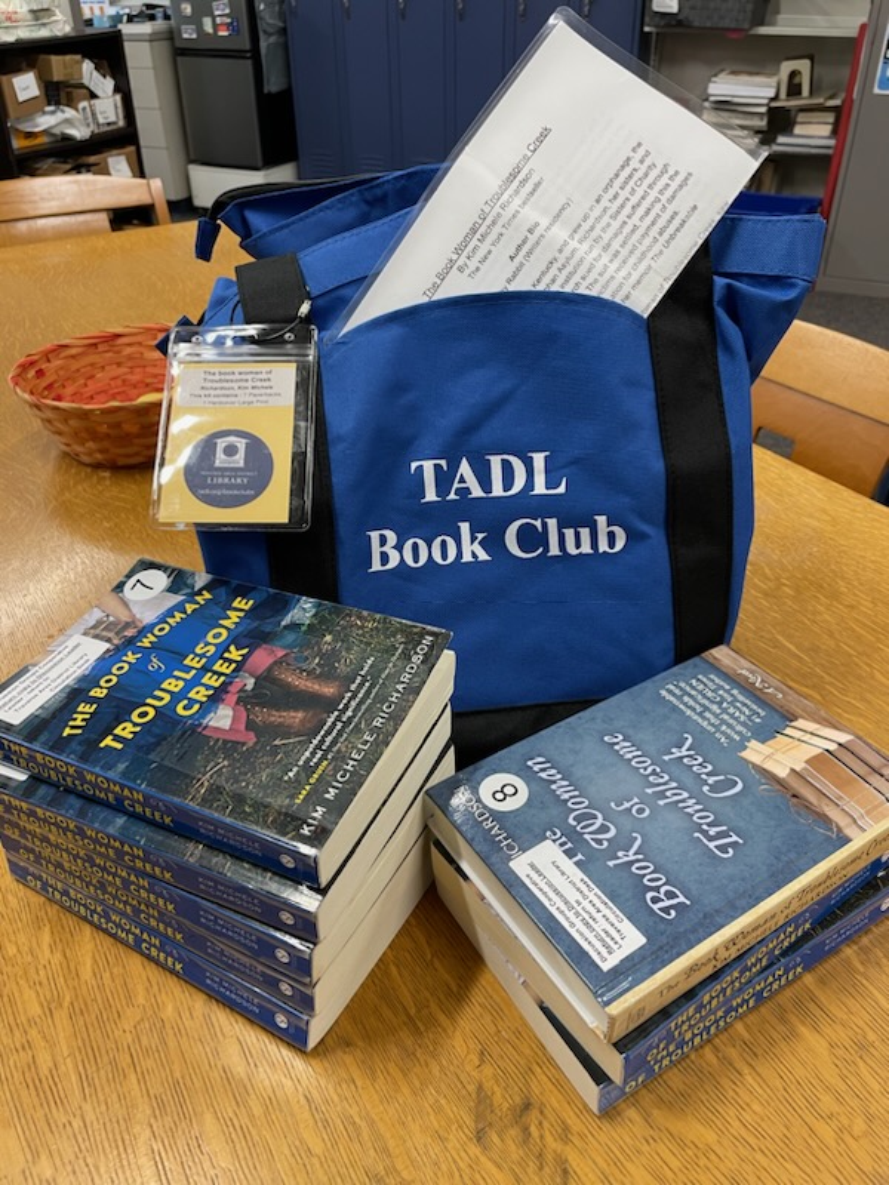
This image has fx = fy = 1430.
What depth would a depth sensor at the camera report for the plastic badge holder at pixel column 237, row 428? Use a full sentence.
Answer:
From where the picture was taken, the plastic badge holder at pixel column 237, row 428 is about 93.3cm away.
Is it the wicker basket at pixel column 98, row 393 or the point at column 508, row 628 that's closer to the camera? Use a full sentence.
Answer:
Comparing the wicker basket at pixel column 98, row 393 with the point at column 508, row 628, the nearer to the camera is the point at column 508, row 628.
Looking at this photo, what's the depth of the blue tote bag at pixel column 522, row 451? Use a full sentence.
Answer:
Relative to the camera, the blue tote bag at pixel column 522, row 451 sits at a depth of 89.8cm.
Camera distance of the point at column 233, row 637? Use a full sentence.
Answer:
Relative to the camera, the point at column 233, row 637 sits at a depth of 84.8cm.
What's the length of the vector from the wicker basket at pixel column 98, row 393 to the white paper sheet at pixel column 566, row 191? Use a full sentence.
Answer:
The distance of the wicker basket at pixel column 98, row 393 from the white paper sheet at pixel column 566, row 191 is about 54.4cm.
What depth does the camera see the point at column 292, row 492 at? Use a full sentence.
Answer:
The camera is separated from the point at column 292, row 492 by 88.8cm.
